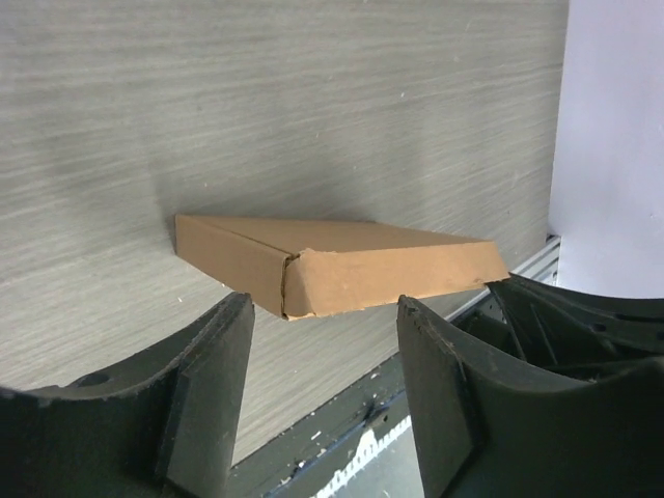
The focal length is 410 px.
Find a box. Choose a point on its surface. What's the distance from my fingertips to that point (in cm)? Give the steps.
Where the fingertips would meet: pixel (323, 301), depth ≈ 14.9 cm
Box: pixel (301, 269), depth ≈ 18.6 cm
Ahead = object depth − fingertip depth = 18.6 − 14.9 = 3.7 cm
Right of the fingertips ≈ -1.1 cm
Down from the fingertips ≈ -1.0 cm
Straight-line distance = √(ahead² + right² + down²) = √(3.7² + (-1.1)² + (-1.0)²) = 4.0 cm
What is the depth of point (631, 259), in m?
0.67
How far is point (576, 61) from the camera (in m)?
0.61
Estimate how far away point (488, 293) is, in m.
0.61
